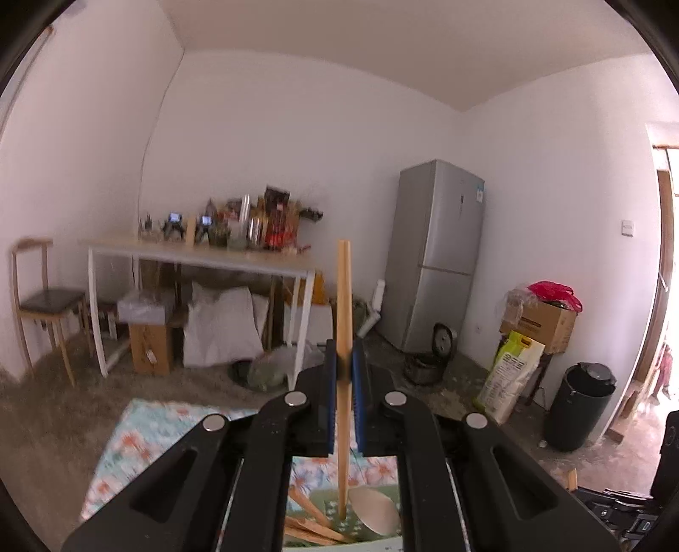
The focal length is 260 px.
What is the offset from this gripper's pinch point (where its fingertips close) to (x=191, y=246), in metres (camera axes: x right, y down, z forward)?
(-0.708, -0.225, 0.964)

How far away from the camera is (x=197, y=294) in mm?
1419

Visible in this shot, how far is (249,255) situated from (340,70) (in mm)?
2258

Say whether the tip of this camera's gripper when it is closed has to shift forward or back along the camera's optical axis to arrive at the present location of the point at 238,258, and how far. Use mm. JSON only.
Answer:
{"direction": "forward", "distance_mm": 889}

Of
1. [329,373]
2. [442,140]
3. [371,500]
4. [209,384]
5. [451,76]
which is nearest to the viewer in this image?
[329,373]

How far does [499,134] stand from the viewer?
179.2cm

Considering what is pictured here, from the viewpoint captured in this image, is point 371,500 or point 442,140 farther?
point 442,140

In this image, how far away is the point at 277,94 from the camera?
6.203 feet

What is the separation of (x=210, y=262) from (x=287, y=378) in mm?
741

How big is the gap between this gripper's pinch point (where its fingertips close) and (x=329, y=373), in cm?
3.7

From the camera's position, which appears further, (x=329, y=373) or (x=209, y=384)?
(x=209, y=384)

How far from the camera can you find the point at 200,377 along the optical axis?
1220 millimetres

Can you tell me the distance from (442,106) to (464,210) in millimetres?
1473

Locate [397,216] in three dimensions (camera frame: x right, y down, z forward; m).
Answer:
(0.530, -0.644, 2.311)

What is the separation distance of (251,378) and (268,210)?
111.0 cm

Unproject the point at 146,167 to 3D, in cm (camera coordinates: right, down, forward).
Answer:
(-178.0, -109.7, 172.4)

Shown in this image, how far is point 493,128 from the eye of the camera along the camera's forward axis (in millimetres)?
1849

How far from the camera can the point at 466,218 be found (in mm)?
1934

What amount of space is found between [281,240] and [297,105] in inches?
58.80

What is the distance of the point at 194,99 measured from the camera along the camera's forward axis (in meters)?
1.704

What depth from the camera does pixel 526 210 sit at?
1.594 meters

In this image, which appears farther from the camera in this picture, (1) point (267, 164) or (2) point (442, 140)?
(2) point (442, 140)

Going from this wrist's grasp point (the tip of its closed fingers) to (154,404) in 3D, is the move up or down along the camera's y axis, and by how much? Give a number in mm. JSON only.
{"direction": "down", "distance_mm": 188}

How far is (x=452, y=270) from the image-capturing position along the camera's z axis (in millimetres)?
1996

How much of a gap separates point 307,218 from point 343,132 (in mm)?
904

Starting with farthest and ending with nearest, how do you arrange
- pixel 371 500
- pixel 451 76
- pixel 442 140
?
pixel 442 140, pixel 451 76, pixel 371 500

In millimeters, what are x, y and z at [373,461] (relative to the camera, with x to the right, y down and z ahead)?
(54, 278, 345)
